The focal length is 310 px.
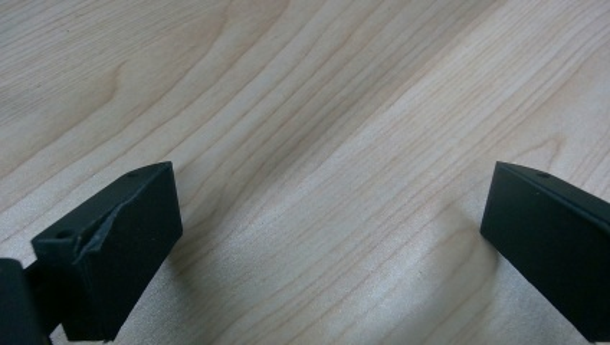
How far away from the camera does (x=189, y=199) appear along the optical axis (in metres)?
0.107

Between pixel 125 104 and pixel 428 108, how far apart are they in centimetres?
12.0

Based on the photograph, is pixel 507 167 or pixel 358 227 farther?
pixel 358 227

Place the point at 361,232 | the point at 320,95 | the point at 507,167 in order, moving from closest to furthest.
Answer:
the point at 507,167
the point at 361,232
the point at 320,95

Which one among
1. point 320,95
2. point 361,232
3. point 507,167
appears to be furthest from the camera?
point 320,95

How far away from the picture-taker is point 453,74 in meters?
0.131

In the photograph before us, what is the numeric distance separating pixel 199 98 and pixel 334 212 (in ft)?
0.231

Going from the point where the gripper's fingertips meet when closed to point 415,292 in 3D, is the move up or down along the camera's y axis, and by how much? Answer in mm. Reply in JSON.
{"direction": "down", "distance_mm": 35}

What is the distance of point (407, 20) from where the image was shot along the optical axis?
14.5 cm

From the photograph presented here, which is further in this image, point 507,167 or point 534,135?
point 534,135

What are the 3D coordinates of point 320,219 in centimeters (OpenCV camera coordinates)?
(0.5, 1.6, 10.5)

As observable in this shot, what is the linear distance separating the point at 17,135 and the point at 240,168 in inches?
3.40

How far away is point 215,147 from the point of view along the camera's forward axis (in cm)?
11.6

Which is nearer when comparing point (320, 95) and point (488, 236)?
point (488, 236)

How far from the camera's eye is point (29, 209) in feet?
0.345

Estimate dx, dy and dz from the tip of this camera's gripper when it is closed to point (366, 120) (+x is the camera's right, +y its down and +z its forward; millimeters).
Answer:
(14, -22, 10)

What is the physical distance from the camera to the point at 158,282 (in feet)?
0.316

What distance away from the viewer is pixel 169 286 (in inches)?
3.77

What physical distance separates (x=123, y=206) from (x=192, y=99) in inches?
2.78

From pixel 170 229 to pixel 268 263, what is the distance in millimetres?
32

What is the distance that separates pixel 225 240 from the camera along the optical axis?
10.2cm

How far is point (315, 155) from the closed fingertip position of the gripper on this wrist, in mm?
11

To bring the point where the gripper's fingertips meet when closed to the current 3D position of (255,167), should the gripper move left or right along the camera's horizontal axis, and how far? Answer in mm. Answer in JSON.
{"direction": "left", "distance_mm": 28}

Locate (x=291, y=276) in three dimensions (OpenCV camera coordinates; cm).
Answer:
(-0.4, 3.2, 9.7)

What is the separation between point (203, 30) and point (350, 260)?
0.118 metres

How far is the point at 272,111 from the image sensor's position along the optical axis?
0.123 metres

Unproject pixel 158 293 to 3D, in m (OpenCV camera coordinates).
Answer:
(-0.045, 0.037, 0.095)
